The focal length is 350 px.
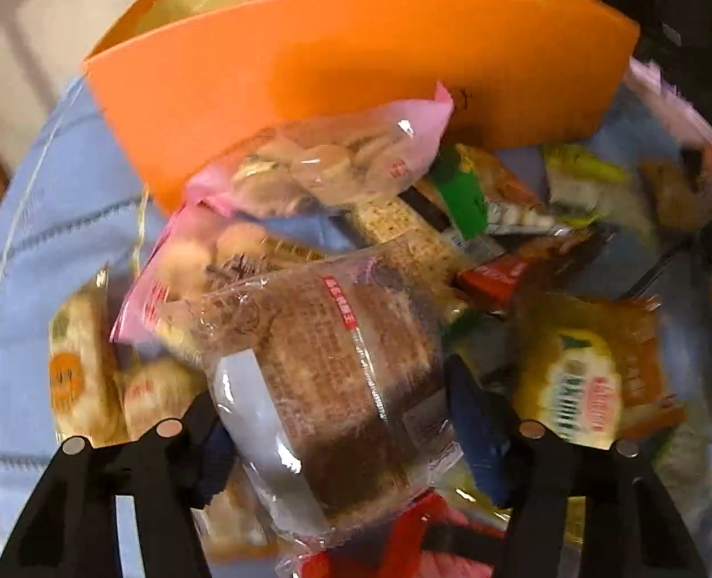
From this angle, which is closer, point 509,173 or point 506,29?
point 506,29

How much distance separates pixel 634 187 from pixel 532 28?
13.7 cm

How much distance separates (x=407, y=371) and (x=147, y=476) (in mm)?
72

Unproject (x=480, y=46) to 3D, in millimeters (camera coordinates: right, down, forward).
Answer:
(65, -125, 140)

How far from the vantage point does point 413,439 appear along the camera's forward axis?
0.093m

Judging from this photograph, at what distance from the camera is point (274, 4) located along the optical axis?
98 millimetres

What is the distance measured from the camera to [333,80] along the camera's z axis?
0.461 feet

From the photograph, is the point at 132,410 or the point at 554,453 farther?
the point at 132,410

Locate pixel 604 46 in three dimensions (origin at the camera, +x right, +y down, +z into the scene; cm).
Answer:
(17.1, -16.2, 14.7)

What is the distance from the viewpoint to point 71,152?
0.235 meters

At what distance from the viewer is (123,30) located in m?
0.115

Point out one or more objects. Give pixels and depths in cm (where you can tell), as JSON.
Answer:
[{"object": "orange box", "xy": [355, 65], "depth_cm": 13.7}, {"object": "blue cloth", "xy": [27, 263]}, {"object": "yellow packet", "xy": [582, 371]}]

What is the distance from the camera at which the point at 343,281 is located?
0.101m

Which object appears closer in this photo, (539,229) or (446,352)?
(446,352)

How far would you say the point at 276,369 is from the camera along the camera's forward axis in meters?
0.085

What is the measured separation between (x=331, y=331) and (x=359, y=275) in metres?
0.020

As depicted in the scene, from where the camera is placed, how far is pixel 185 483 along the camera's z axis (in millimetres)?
65

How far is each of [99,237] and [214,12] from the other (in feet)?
0.552
